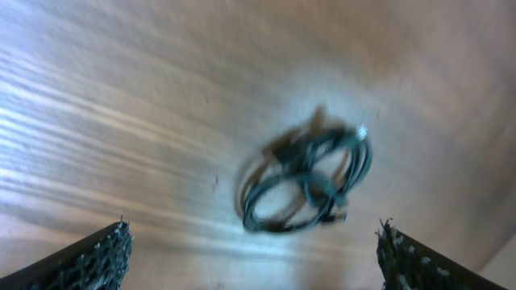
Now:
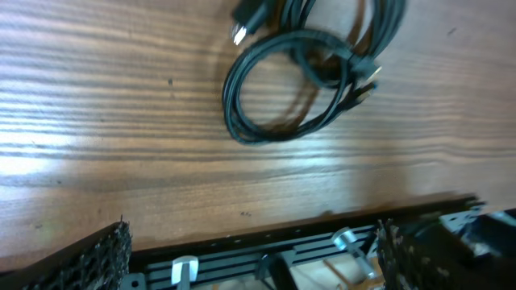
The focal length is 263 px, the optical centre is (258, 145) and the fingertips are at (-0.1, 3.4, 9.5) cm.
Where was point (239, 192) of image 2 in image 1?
[225, 266]
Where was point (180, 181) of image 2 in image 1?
[187, 250]
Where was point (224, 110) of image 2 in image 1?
[244, 204]
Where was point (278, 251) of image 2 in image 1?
out of view
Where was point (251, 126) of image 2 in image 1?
[255, 219]
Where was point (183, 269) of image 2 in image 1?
out of view
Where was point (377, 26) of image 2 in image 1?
[351, 175]
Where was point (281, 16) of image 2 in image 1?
[303, 162]
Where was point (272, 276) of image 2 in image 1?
out of view
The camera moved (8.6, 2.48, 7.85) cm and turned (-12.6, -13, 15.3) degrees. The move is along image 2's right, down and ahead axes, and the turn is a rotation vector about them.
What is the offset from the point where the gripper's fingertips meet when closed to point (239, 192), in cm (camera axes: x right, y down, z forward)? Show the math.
Match in image 1: (225, 266)
Lens distortion: small
Without the rotation = (225, 266) rotated by (12.6, 13, -15.3) degrees = (308, 199)
Parallax in x = 308 - 239 = 69 px
Pixels from centre = 308 - 258 = 50 px
Depth = (focal length × move right - pixels from centre × move ahead) / parallax = (263 × 8.6 - 50 × 7.85) / 69 = (2261.8 - 392.5) / 69 = 1869.3 / 69 = 27.1 cm
Right of the camera = (x - centre x) × depth / focal length = (239 - 258) × 27.1 / 263 = -2.0 cm
Down from the camera = (y - centre y) × depth / focal length = (192 - 145) × 27.1 / 263 = 4.8 cm
Offset = (right, down, depth) - fingertips = (-2.0, 4.8, 27.1) - (-0.1, 3.4, 9.5) = (-1.9, 1.4, 17.6) cm
Would the fingertips close on that exact spot? no
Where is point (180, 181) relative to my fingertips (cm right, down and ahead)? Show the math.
Match in image 1: (187, 250)
Lens distortion: small
Without the rotation = (187, 250) rotated by (12.6, 13, -15.3) degrees = (270, 192)
Parallax in x = 270 - 180 = 90 px
Pixels from centre = 270 - 258 = 12 px
Depth = (focal length × move right - pixels from centre × move ahead) / parallax = (263 × 8.6 - 12 × 7.85) / 90 = (2261.8 - 94.2) / 90 = 2167.6 / 90 = 24.1 cm
Right of the camera = (x - centre x) × depth / focal length = (180 - 258) × 24.1 / 263 = -7.1 cm
Down from the camera = (y - centre y) × depth / focal length = (181 - 145) × 24.1 / 263 = 3.3 cm
Offset = (right, down, depth) - fingertips = (-7.1, 3.3, 24.1) - (-0.1, 3.4, 9.5) = (-7.0, -0.1, 14.6) cm
Would the fingertips close on that exact spot? no
